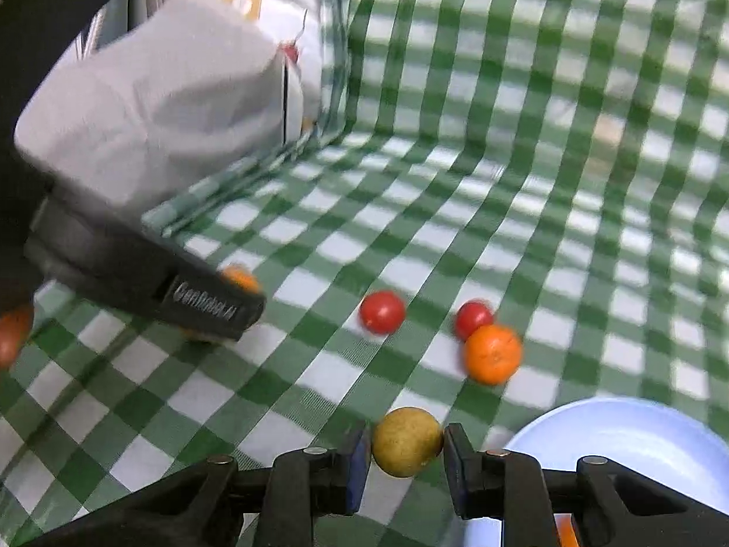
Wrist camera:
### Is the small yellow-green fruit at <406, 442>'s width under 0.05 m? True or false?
True

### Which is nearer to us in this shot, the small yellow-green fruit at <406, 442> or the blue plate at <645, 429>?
The small yellow-green fruit

